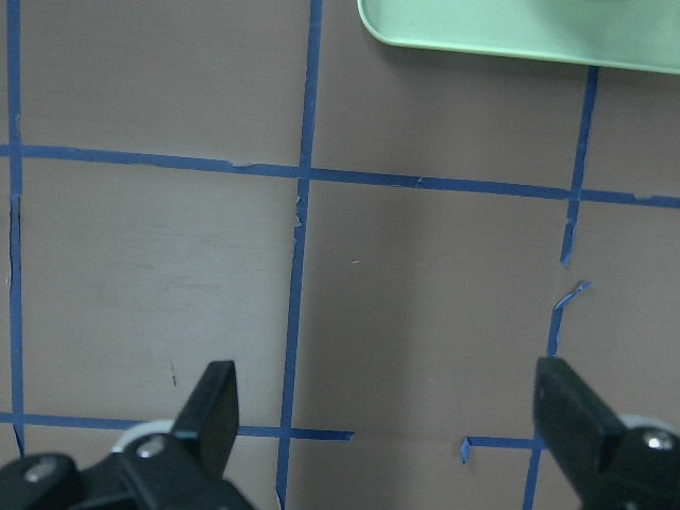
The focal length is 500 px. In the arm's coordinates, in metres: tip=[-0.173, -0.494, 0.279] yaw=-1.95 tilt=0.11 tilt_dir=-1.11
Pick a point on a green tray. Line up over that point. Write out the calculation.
Green tray: pixel (629, 34)
Where the gripper would land: (345, 259)
Offset right in the picture ≈ 0.244 m
Offset up in the picture ≈ 0.188 m
Picture right, in the arm's axes = (cos(yaw), sin(yaw)) = (cos(-1.95), sin(-1.95)) = (-0.370, -0.929)
Picture up, in the arm's axes = (-sin(yaw), cos(yaw)) = (0.929, -0.370)
Move = offset right × picture right + offset up × picture up = 0.244 × (-0.370, -0.929) + 0.188 × (0.929, -0.370) = (0.084, -0.296) m
Goal = tip + move = (-0.173, -0.494) + (0.084, -0.296) = (-0.089, -0.790) m
Distance to move = √(0.084² + (-0.296)²) = 0.308 m
Lined up before the move (within 0.02 m)? 0.308 ≥ 0.02, so no
